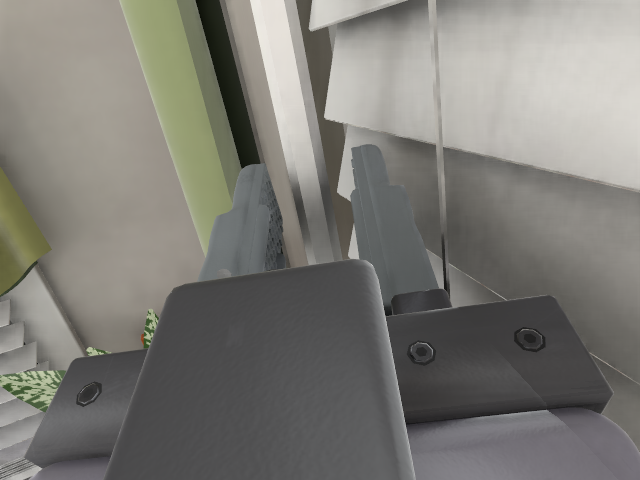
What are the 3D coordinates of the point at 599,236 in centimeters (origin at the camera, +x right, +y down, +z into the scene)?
(6.7, -0.1, 9.5)

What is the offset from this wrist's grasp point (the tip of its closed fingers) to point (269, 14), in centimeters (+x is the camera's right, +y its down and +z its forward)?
(-1.3, -4.6, -3.8)

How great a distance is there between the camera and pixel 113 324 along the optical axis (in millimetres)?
739

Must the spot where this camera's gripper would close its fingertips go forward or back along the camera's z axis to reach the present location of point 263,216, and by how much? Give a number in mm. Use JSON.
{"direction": "back", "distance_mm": 32}

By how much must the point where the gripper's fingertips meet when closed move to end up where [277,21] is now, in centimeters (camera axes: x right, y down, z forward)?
(-1.1, -4.4, -3.7)

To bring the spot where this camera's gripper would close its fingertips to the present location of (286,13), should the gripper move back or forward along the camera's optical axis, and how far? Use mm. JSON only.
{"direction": "back", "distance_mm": 38}

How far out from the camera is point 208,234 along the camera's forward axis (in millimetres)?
290

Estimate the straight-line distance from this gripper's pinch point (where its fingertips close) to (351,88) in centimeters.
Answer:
6.0

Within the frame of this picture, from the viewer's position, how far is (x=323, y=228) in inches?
5.89

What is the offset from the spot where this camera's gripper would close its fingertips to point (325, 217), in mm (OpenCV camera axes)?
(4, 13, -9)

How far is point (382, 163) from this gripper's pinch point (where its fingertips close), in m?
0.033

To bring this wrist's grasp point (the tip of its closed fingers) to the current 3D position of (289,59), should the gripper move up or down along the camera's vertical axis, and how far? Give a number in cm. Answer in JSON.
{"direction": "up", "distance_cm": 3.5}

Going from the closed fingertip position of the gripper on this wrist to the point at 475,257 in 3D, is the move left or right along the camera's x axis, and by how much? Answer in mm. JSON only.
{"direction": "right", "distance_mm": 54}

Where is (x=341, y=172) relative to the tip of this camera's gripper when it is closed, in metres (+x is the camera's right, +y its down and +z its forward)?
(0.015, -0.018, 0.073)

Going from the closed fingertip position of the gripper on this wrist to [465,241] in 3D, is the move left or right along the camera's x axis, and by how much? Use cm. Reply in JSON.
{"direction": "right", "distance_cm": 5.2}

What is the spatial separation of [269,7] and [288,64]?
0.054 ft

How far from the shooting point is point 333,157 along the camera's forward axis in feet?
1.263

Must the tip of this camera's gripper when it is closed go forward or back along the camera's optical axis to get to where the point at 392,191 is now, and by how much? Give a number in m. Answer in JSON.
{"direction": "back", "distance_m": 0.037}
